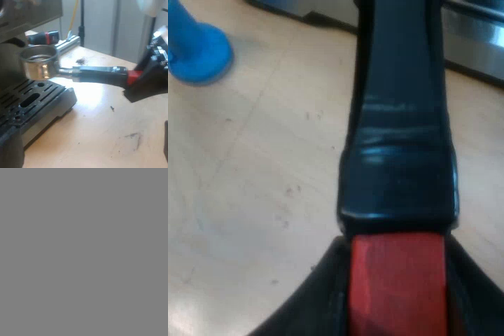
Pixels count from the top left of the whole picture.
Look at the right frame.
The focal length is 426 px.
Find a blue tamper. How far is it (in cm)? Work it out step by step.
Location: (191, 46)
Endpoints: (169, 71), (204, 23)
Size in pixels = sqrt((204 - 169)**2 + (71 - 23)**2) = 59 px
Physical size ~ 4.7 cm
Depth = focal length * physical size / size in pixels = 426 * 4.7 / 59 = 33.9 cm
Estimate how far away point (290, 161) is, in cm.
31.9
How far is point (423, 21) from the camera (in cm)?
11.1
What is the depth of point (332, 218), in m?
0.302
